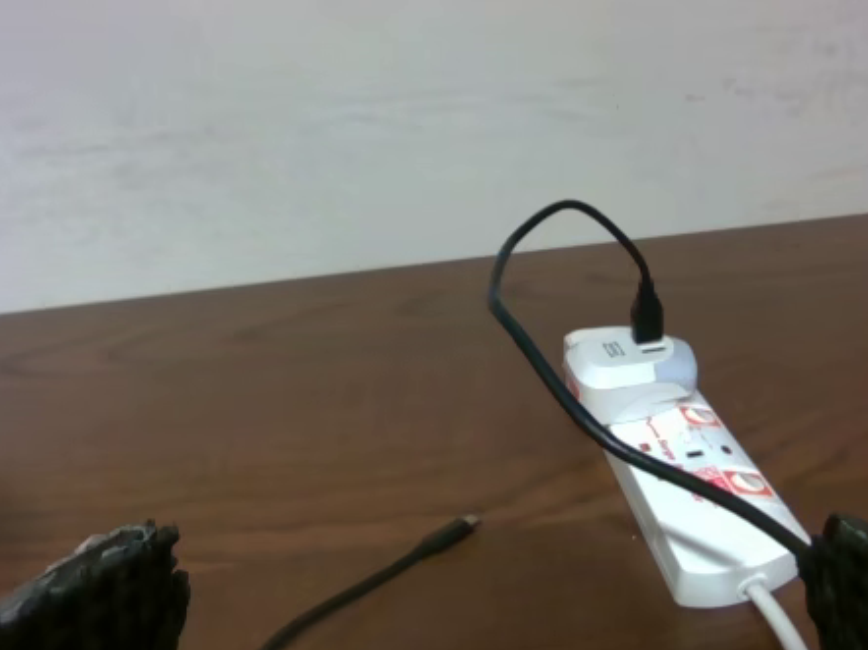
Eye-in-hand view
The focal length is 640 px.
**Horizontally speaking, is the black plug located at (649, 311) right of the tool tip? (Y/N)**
Y

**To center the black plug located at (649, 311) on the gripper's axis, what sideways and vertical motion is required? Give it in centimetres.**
8.8 right, 5.0 down

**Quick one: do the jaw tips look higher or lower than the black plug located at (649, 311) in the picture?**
lower

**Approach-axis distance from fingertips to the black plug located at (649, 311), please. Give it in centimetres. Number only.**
24.5

